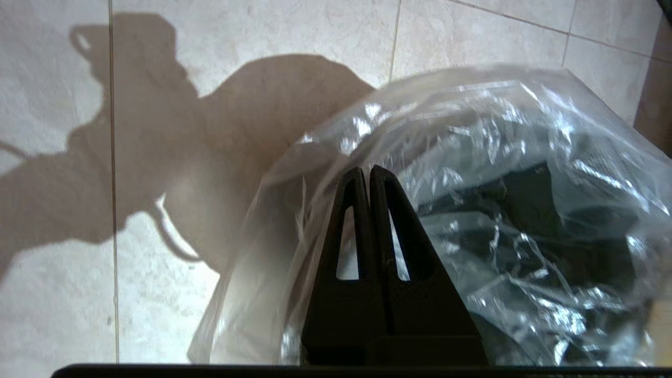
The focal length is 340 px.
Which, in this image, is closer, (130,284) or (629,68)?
(130,284)

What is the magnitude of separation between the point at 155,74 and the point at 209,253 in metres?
0.202

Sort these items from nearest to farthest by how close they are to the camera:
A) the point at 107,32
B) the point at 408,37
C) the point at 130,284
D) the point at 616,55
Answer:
1. the point at 107,32
2. the point at 130,284
3. the point at 408,37
4. the point at 616,55

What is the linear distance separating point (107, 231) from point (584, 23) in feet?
2.377

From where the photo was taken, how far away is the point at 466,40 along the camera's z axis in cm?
46.2

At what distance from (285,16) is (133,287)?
34.5 cm

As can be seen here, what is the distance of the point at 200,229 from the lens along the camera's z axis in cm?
39.2

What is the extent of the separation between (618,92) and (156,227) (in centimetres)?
75.6

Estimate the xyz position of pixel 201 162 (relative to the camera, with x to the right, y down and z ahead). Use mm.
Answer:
(-148, -35, 378)

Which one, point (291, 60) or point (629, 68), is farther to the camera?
point (629, 68)

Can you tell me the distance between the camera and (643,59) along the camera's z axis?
0.595 m

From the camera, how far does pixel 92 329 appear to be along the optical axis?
37.0 cm

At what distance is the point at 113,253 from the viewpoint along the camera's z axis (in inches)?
14.33

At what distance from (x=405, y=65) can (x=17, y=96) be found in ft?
1.334

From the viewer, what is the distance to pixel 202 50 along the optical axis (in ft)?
1.168

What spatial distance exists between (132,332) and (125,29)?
1.060 ft

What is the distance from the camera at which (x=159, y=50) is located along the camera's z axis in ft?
1.125

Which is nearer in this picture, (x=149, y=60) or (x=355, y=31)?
(x=149, y=60)

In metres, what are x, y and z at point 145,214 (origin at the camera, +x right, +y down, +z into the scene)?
(-0.204, 0.023, 0.368)

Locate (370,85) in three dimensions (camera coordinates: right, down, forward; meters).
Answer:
(0.044, -0.135, 0.428)

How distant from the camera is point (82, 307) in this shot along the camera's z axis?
362 millimetres

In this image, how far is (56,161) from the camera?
0.331m

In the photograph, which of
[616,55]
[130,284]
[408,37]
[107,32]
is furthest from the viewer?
[616,55]
